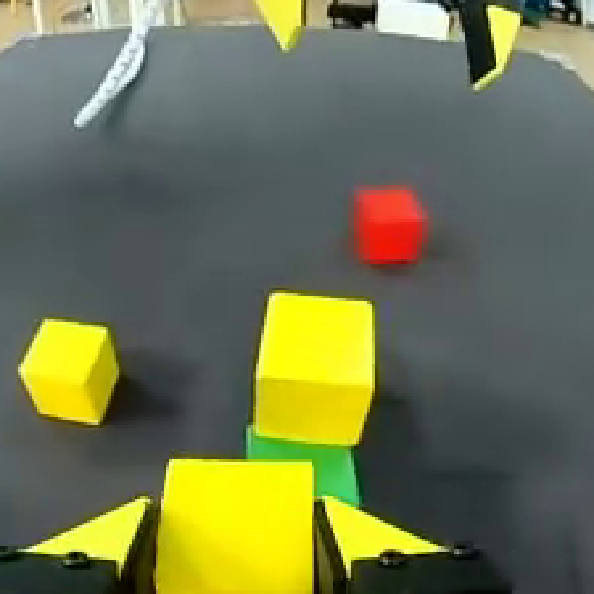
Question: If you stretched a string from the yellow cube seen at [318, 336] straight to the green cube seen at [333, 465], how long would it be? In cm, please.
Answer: roughly 3.8 centimeters

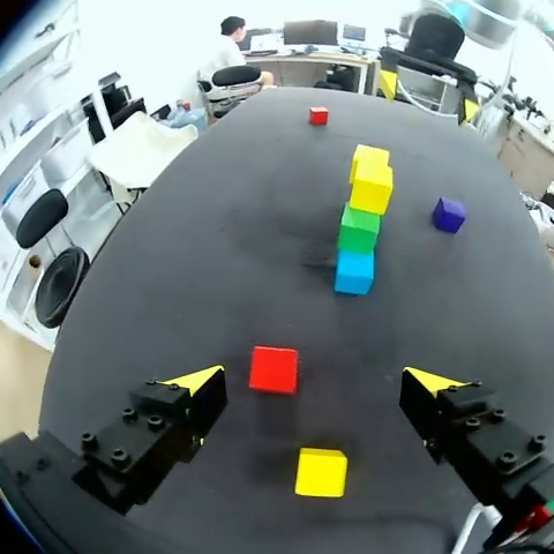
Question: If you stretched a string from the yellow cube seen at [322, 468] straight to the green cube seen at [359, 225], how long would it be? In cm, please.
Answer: roughly 17.5 centimeters

